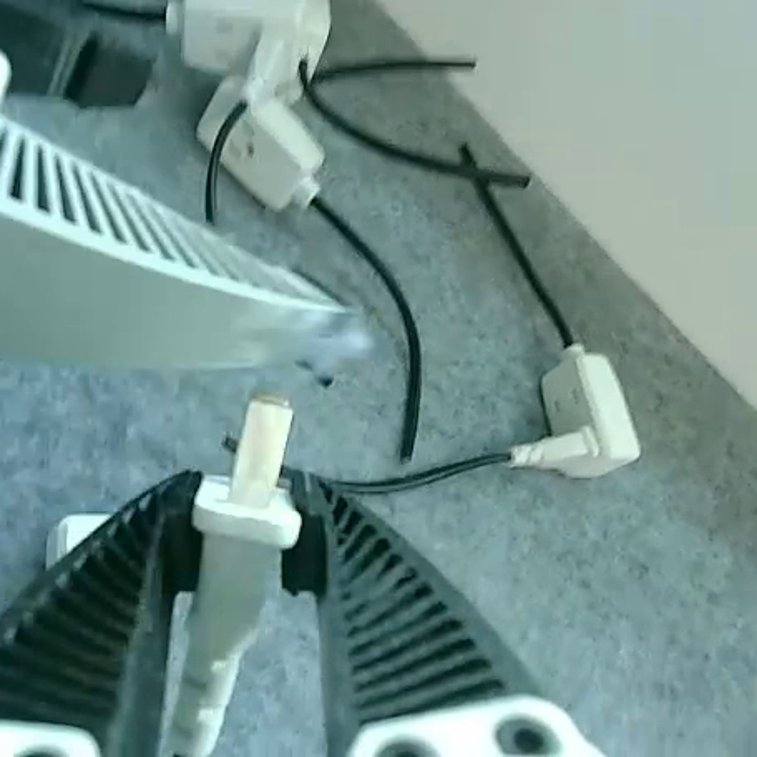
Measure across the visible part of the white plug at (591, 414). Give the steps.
Real size ≈ 5.2 cm
Endpoints: (566, 474), (612, 367)
Size in pixels = √((612 - 566)² + (474 - 367)²) = 116 px
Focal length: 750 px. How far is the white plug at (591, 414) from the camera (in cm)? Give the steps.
Distance = focal length × real size / size in pixels = 750 × 5.2 / 116 = 33.6 cm
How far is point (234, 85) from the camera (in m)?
0.295
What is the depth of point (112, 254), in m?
0.086
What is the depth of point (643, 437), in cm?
37.0
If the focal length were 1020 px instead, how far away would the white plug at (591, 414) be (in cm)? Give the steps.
Distance = focal length × real size / size in pixels = 1020 × 5.2 / 116 = 45.7 cm
